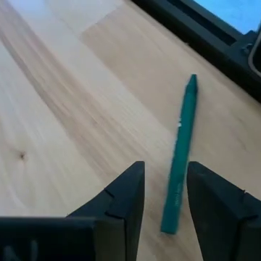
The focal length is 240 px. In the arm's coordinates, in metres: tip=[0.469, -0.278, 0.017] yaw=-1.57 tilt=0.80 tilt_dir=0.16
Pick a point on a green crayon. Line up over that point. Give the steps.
Green crayon: pixel (179, 159)
Where the gripper would land: (169, 180)
Error right in the image: about 0.006 m
Error up in the image: about 0.011 m
Image right, in the arm's axes = (cos(yaw), sin(yaw)) = (cos(-1.57), sin(-1.57)) = (0.001, -1.000)
Image up, in the arm's axes = (-sin(yaw), cos(yaw)) = (1.000, 0.001)
Move = error right * image right + error up * image up = 0.006 * (0.001, -1.000) + 0.011 * (1.000, 0.001) = (0.011, -0.006) m
New position = tip + move = (0.469, -0.278) + (0.011, -0.006) = (0.480, -0.284) m
Distance to move = sqrt(0.011^2 + (-0.006)^2) = 0.013 m
Lined up already (within 0.02 m)? 0.013 < 0.02, so yes
